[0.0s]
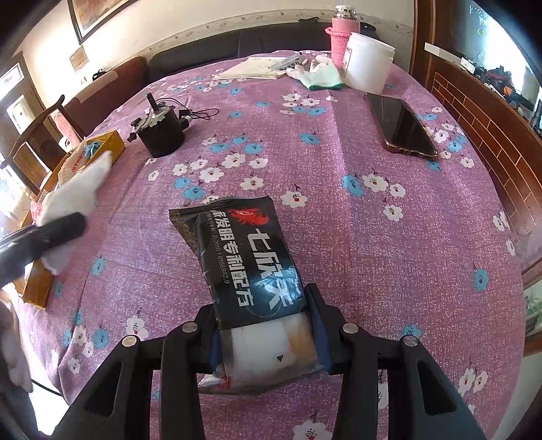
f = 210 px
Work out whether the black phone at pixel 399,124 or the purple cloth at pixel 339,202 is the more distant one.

the black phone

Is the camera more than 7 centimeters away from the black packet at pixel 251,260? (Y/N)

Y

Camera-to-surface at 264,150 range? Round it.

around 21 centimeters

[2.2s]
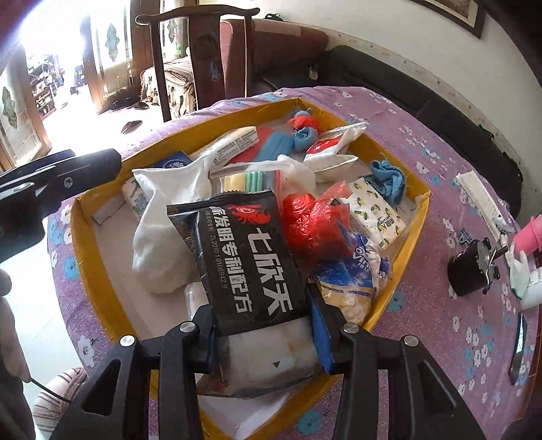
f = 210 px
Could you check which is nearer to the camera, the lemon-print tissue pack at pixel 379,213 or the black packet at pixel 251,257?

the black packet

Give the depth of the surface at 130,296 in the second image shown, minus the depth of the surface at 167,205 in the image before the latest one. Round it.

-6 centimeters

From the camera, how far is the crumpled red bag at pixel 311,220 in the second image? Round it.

around 13 centimeters

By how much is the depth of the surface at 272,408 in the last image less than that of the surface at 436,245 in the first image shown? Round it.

3 centimeters

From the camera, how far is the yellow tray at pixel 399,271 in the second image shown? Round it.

around 13 centimeters

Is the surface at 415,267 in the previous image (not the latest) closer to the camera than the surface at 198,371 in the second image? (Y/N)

N

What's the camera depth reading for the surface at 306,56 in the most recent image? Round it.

around 112 centimeters

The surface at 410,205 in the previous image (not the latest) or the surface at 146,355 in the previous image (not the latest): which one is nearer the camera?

the surface at 146,355 in the previous image (not the latest)

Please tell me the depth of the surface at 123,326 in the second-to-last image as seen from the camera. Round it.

around 13 centimeters

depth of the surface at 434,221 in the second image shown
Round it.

around 23 centimeters

